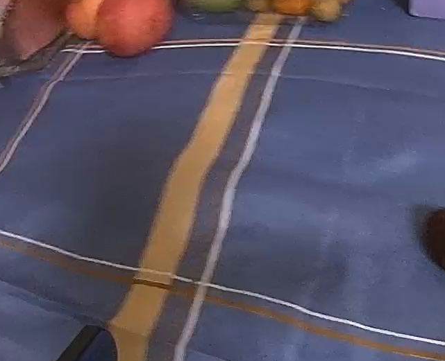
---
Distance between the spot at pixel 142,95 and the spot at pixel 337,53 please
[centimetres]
16.5
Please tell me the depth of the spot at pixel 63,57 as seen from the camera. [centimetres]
43.9
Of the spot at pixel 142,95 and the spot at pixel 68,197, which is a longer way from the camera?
spot at pixel 142,95
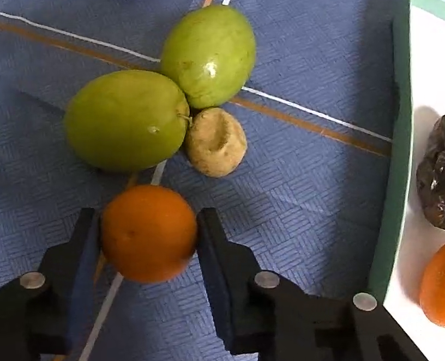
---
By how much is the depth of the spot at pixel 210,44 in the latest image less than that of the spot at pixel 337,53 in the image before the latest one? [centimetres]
20.5
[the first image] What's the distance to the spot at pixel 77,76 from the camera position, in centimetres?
40.4
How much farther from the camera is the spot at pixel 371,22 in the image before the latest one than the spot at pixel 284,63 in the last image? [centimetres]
19.0
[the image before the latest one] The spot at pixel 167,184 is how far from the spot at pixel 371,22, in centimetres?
22.9
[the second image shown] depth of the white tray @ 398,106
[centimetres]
14.2
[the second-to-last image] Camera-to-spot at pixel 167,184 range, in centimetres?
28.6
